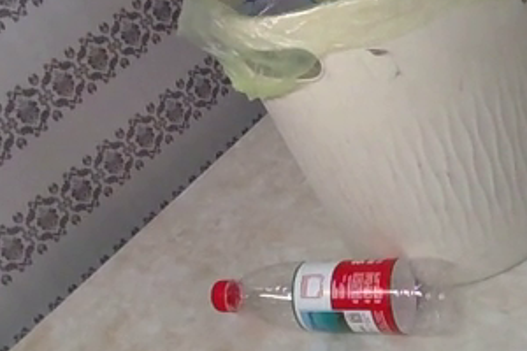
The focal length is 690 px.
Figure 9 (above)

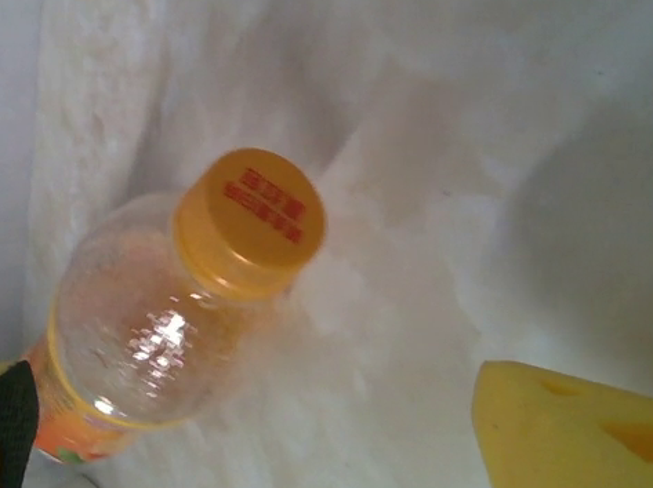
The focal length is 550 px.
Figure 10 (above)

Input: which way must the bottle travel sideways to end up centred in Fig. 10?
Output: right
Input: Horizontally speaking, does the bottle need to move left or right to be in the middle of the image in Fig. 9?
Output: left
